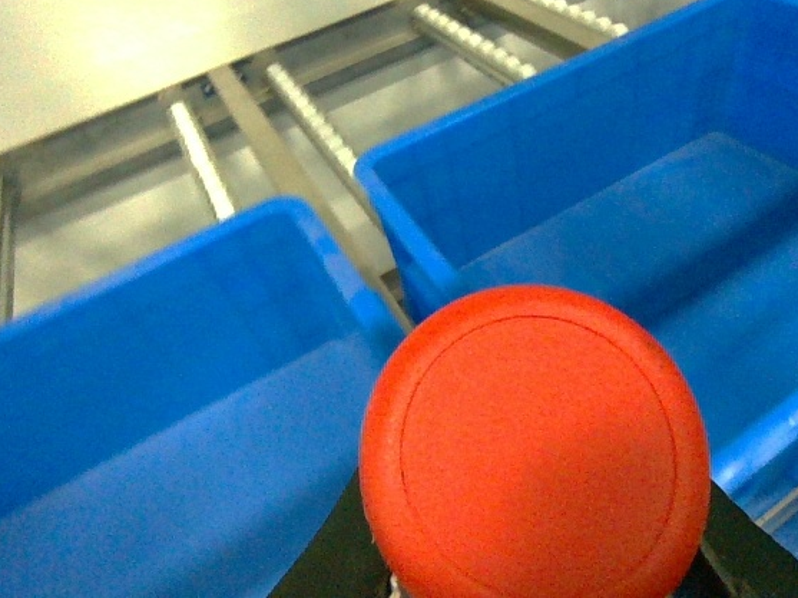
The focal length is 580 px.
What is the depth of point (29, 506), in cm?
44.9
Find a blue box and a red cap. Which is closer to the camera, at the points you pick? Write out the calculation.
Blue box: at (672, 175), depth ≈ 60.5 cm
Red cap: at (536, 458), depth ≈ 6.0 cm
Depths: 6.0 < 60.5
Closer to the camera: red cap
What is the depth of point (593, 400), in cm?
6.2
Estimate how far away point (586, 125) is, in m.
0.53
